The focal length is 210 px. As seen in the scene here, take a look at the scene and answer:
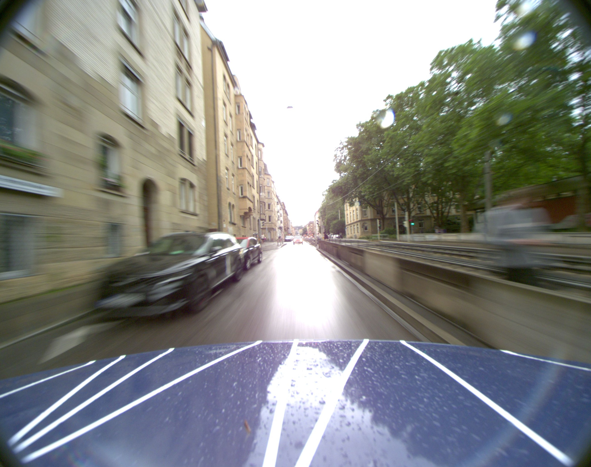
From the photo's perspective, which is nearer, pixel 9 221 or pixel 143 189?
pixel 9 221

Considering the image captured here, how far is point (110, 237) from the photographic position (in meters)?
7.66

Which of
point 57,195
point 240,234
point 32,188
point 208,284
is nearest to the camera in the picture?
point 208,284

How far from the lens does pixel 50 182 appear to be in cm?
565

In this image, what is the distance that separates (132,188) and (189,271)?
6.76 metres

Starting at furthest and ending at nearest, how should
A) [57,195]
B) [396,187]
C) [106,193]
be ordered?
[396,187], [106,193], [57,195]

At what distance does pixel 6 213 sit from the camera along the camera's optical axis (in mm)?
4728

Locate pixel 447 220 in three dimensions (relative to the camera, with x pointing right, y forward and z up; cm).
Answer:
(3545, 4867, 348)

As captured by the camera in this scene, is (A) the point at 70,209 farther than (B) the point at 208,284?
Yes

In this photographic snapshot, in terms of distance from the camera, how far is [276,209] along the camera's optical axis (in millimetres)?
64861

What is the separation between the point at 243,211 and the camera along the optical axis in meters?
24.2

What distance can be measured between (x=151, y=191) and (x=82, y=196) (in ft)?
11.7

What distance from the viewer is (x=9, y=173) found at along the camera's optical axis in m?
4.84

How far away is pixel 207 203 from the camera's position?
1832 cm

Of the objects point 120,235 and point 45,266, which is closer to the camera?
point 45,266

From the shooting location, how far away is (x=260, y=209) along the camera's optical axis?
37.3 meters

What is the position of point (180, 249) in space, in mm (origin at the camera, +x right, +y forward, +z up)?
(-3437, 6164, -401)

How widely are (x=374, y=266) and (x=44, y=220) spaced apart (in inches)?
348

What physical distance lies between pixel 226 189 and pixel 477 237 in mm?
19886

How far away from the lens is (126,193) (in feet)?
25.7

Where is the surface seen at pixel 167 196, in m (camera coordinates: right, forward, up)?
(-6.69, 10.73, 2.04)

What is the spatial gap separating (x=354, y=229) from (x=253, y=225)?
125 ft

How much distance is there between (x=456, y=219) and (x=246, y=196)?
48.0 m
